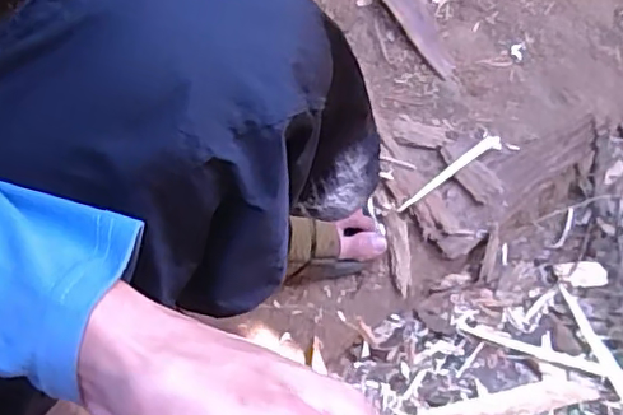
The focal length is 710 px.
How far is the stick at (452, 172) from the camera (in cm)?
79.2
